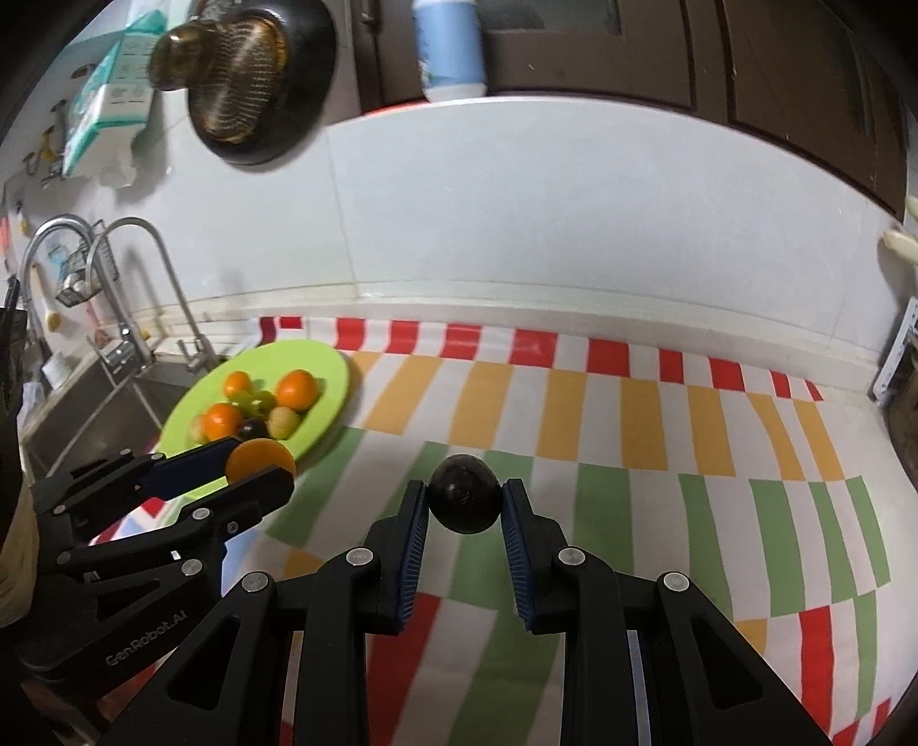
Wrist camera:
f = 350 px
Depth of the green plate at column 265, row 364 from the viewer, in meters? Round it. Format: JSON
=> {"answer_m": 0.36}
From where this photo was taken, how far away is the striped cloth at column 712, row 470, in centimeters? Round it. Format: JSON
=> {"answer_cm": 22}
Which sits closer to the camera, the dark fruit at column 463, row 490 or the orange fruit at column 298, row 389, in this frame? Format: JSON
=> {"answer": "dark fruit"}
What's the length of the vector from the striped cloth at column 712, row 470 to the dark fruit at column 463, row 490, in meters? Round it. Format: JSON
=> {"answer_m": 0.22}
